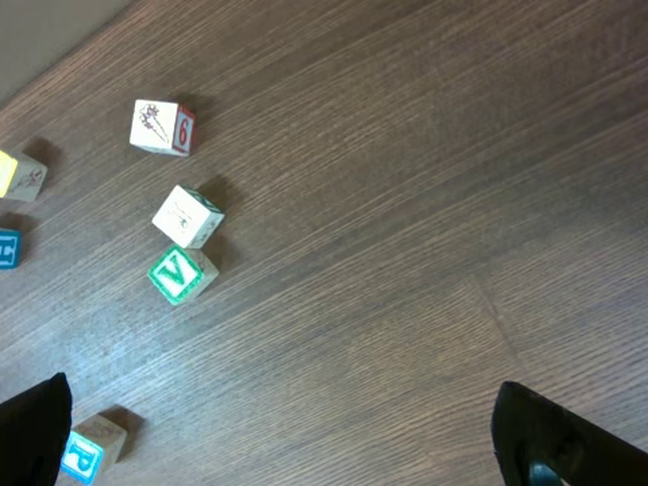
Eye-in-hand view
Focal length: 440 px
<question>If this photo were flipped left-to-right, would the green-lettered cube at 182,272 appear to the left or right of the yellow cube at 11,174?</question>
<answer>left</answer>
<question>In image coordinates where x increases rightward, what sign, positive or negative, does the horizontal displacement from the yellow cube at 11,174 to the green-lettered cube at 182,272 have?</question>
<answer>positive</answer>
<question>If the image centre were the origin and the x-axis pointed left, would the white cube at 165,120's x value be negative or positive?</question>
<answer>positive</answer>
